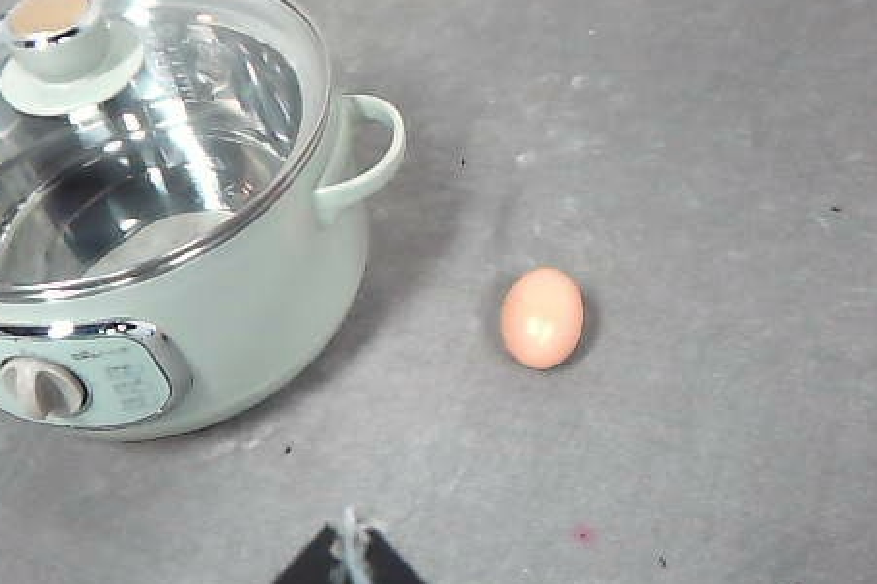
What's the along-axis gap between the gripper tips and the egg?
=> Roughly 0.313 m
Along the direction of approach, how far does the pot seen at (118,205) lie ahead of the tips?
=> Roughly 0.422 m
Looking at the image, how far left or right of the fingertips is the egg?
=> 0.097 m to the right
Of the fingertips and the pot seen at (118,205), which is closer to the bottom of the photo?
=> The fingertips
